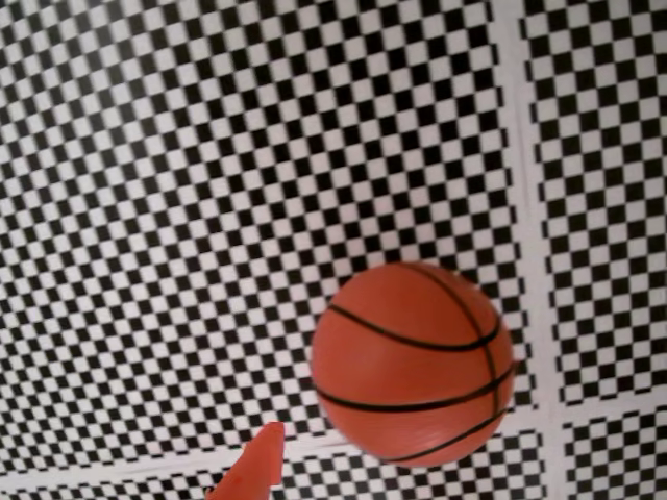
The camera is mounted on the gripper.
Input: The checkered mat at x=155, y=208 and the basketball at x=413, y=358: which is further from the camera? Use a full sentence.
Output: Comparing the basketball at x=413, y=358 and the checkered mat at x=155, y=208, the more distant object is the checkered mat.
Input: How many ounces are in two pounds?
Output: There are 32 ounces in two pounds.
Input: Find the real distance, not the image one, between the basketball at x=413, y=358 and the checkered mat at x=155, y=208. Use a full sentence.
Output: The straight-line distance between the basketball at x=413, y=358 and the checkered mat at x=155, y=208 is 4.7 in.
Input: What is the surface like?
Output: It is a black-and-white checkered surface with plain white strips across it.
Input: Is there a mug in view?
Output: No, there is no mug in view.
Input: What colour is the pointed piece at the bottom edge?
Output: Orange-red
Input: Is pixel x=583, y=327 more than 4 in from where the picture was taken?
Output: Yes.
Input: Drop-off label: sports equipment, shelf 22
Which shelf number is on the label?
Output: Shelf 22
